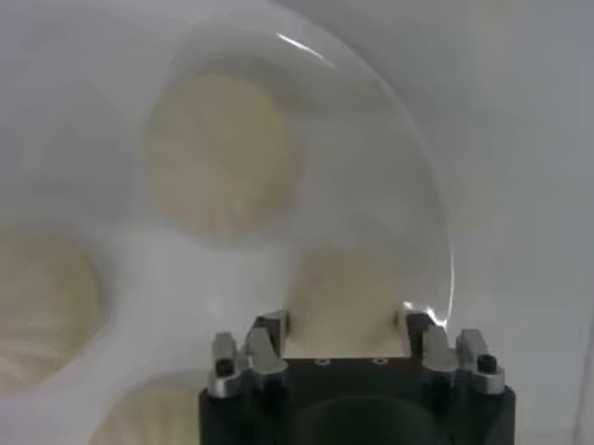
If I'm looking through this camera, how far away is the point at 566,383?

about 28.6 cm

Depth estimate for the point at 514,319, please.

about 26.8 cm

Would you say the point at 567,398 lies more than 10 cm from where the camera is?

yep

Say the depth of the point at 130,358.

about 22.0 cm

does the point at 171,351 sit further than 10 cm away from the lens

yep

